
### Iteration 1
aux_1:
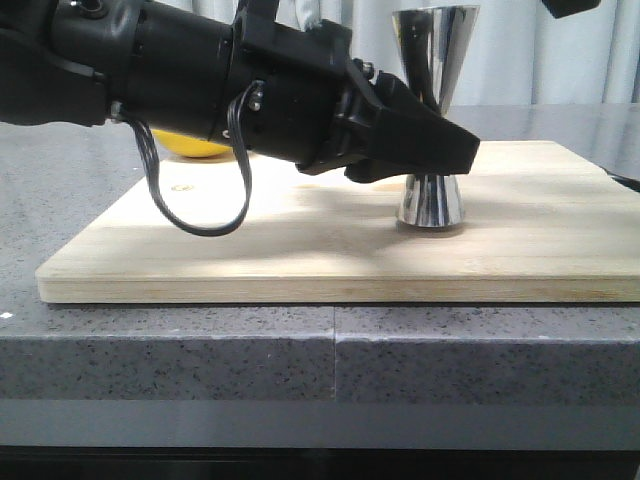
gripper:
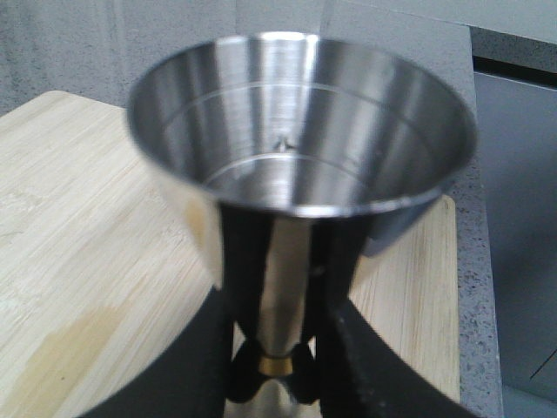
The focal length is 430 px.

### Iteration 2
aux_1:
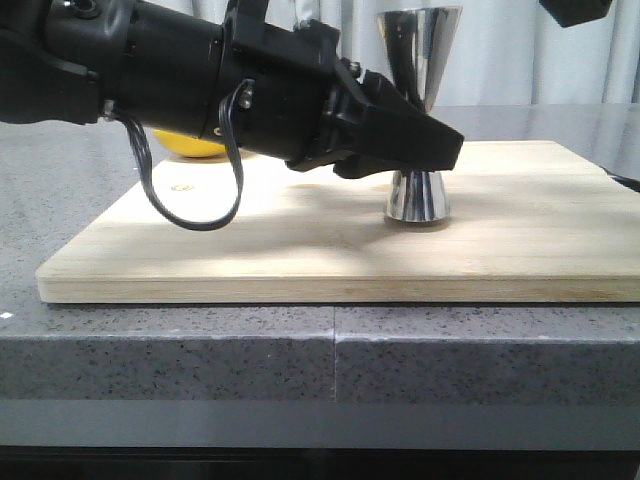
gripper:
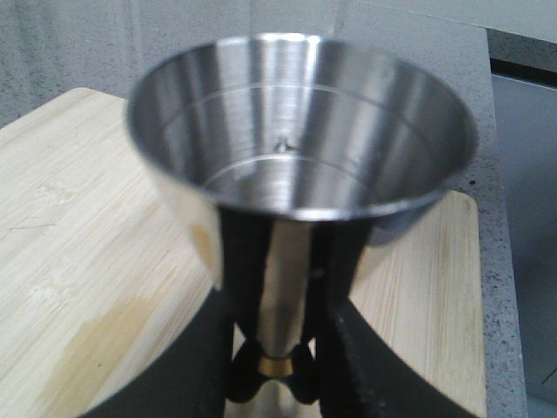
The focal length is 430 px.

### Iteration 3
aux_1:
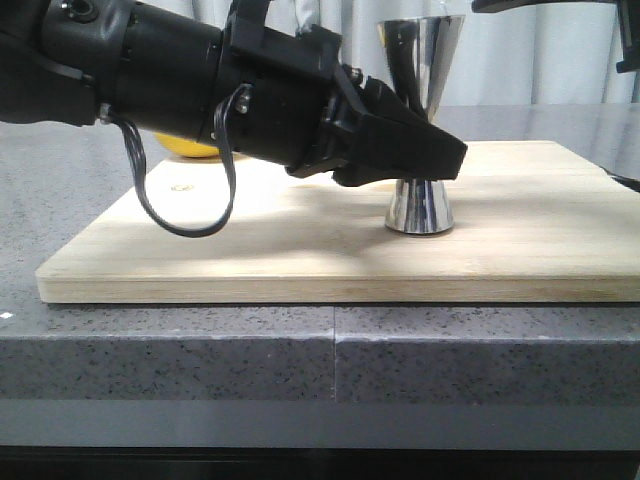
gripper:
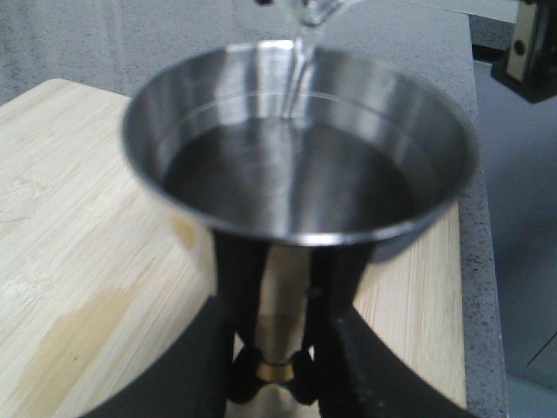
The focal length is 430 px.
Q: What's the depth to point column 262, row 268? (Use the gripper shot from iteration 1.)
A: I'd estimate 6.3cm.
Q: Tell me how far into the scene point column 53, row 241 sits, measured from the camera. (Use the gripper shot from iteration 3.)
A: I'd say 19.1cm.
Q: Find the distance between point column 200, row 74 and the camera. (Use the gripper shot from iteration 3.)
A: Around 10.6cm.
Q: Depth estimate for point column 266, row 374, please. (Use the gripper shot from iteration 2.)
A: Approximately 11.1cm.
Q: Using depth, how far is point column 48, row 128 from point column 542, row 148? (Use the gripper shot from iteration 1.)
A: Roughly 62.0cm.
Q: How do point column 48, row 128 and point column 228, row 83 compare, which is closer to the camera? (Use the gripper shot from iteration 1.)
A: Point column 228, row 83.
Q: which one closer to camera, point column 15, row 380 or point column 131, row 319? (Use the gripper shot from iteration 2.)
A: That would be point column 15, row 380.
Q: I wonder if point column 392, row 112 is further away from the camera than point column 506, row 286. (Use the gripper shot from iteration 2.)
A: no
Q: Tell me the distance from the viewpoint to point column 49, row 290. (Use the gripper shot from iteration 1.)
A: 17.7cm or so.
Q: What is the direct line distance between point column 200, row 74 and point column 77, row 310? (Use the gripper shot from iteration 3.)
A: The distance is about 11.2cm.
